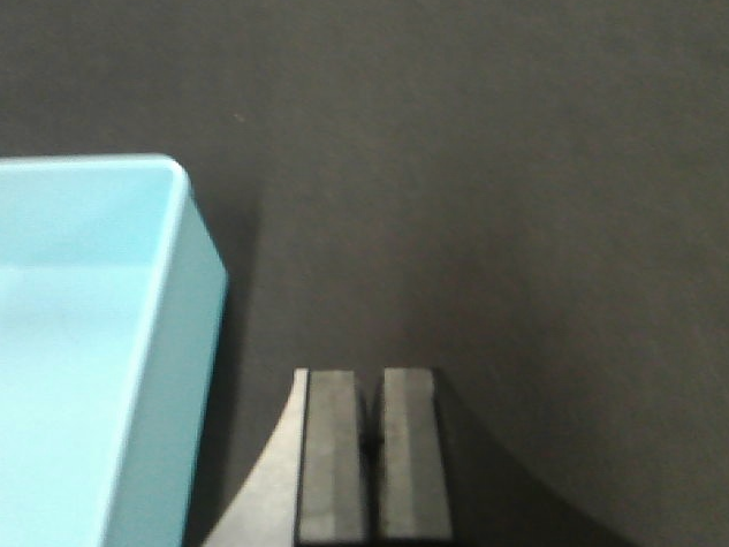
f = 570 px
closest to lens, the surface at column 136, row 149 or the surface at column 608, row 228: the surface at column 608, row 228
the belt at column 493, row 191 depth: 0.358m
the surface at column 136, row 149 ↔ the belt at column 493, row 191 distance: 0.247m
